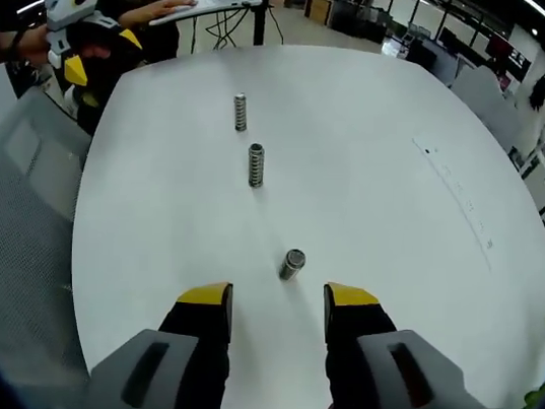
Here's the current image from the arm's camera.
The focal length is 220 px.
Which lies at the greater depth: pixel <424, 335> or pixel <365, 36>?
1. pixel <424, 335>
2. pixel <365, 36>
2. pixel <365, 36>
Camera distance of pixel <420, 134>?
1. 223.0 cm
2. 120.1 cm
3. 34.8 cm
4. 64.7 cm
3. 34.8 cm
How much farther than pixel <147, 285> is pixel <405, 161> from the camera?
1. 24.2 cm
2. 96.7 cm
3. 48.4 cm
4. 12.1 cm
4. 12.1 cm
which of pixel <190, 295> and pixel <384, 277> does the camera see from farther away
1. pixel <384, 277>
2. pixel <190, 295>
1. pixel <384, 277>
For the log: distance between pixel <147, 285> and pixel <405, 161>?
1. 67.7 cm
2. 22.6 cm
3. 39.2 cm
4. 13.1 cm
3. 39.2 cm
